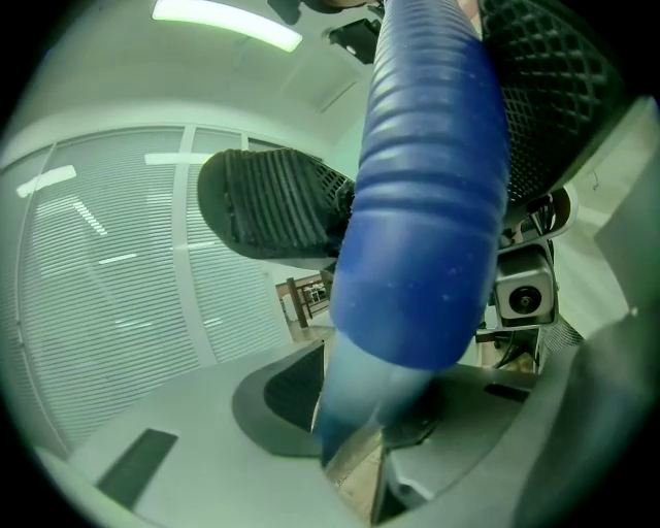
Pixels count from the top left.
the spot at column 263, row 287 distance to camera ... 0.92 m
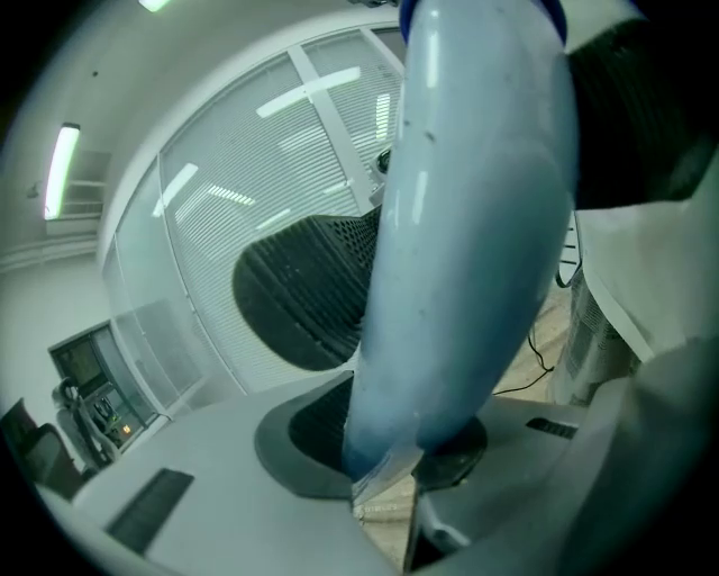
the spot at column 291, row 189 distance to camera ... 0.71 m
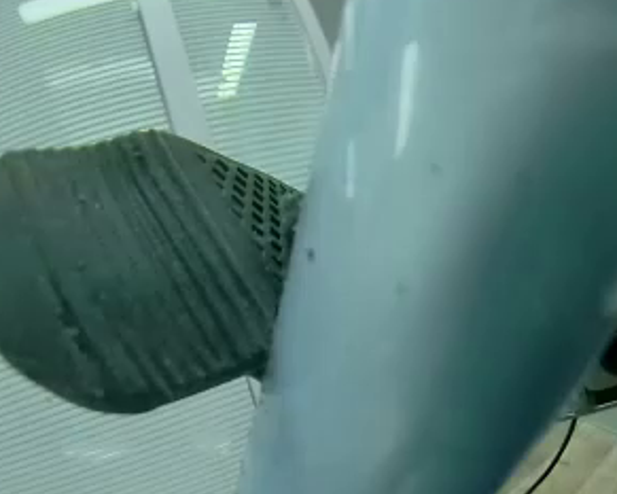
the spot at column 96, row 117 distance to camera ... 0.77 m
